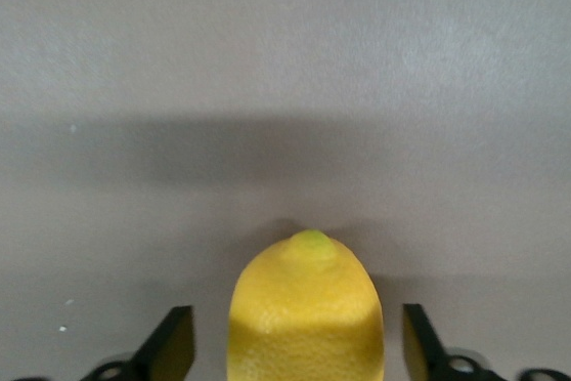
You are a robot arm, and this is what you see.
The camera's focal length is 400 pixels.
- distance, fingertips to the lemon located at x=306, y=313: 36 millimeters
